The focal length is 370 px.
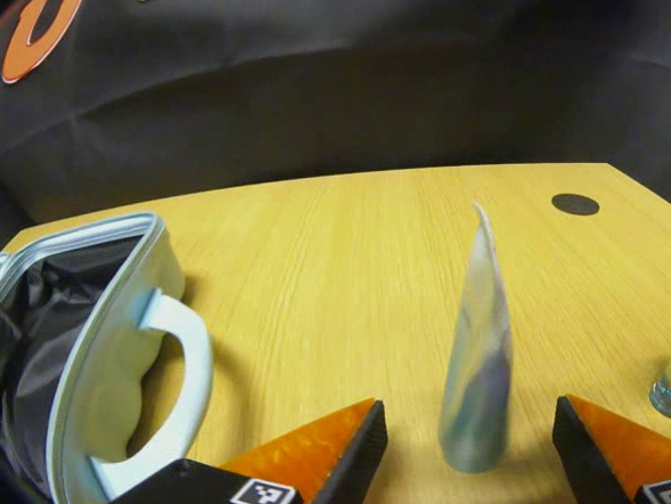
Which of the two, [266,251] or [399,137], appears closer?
[266,251]

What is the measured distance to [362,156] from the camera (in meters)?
0.466

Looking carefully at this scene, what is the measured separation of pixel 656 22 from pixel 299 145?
55.4 cm

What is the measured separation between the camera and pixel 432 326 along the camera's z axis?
21.6cm

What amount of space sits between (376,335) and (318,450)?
12.0cm

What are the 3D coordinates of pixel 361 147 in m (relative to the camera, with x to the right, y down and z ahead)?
(0.027, -0.152, 0.459)

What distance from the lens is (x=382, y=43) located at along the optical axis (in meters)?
0.369

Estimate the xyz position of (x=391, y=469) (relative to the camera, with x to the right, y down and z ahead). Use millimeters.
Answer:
(16, 113, 141)

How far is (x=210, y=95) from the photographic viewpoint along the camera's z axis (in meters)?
0.417

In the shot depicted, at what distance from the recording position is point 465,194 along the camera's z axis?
373mm

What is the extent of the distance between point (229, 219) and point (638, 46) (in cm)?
59.9

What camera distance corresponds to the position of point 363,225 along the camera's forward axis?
0.342 m

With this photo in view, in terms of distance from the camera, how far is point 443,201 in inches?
14.28

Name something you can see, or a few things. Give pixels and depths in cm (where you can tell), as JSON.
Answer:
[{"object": "wooden table", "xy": [390, 251], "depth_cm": 29.8}, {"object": "small pale blue suitcase", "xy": [92, 352]}, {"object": "pale tube", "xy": [477, 342]}]

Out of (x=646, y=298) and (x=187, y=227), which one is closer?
(x=646, y=298)

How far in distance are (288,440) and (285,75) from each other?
16.80 inches

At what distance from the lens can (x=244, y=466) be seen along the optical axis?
0.310 ft

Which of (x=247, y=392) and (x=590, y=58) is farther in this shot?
(x=590, y=58)
